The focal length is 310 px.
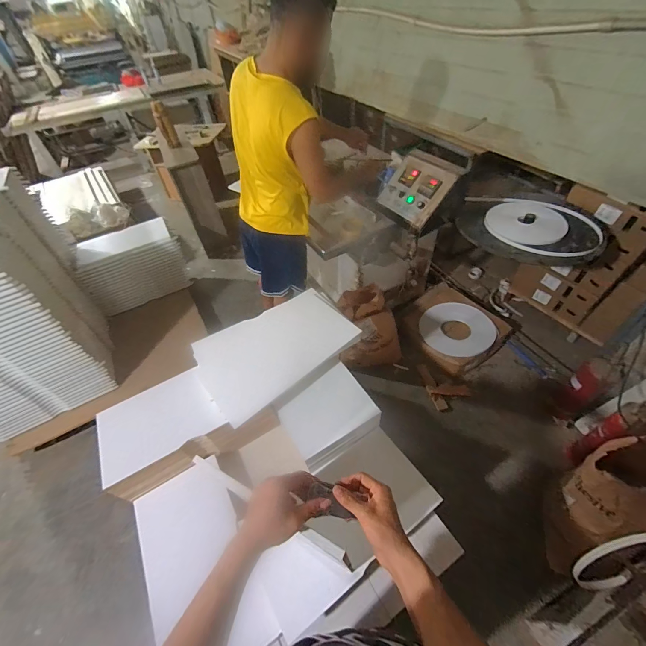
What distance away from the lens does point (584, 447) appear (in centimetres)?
140.5

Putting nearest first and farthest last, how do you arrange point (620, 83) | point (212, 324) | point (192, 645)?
point (192, 645)
point (620, 83)
point (212, 324)

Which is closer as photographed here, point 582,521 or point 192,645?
point 192,645

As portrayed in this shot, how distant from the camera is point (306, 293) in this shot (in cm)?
142.4

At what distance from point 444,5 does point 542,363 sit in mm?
1895

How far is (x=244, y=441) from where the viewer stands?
1.305 metres

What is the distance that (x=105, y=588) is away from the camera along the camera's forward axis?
1285mm

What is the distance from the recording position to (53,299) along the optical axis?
1.484m

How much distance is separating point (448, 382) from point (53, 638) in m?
2.033

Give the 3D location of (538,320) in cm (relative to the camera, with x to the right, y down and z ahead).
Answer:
(133.4, -1.5, 194.5)

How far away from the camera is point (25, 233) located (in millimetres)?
1562

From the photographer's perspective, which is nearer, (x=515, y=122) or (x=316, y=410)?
(x=316, y=410)

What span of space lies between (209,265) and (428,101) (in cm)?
195.1

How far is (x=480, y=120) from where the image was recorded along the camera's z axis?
1.491 m

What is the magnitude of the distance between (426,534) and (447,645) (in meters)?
0.776

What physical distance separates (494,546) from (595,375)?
0.880m

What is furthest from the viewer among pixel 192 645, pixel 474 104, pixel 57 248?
pixel 57 248

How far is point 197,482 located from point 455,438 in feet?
4.067

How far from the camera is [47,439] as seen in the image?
168.7 cm

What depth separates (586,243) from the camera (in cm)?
121.2

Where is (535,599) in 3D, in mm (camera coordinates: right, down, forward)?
(841, 1096, 1244)

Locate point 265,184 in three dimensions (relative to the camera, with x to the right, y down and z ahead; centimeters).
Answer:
(-23.5, -56.6, 128.0)
